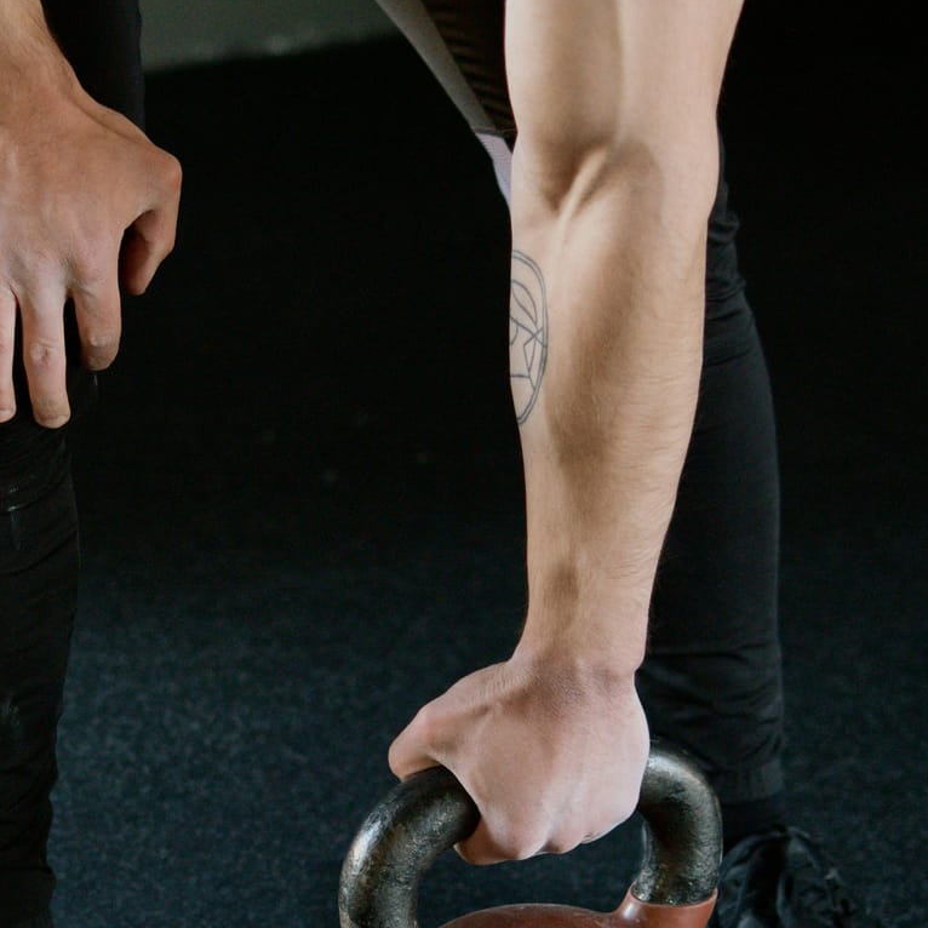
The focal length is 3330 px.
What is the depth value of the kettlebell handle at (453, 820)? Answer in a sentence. That's 1.64m.
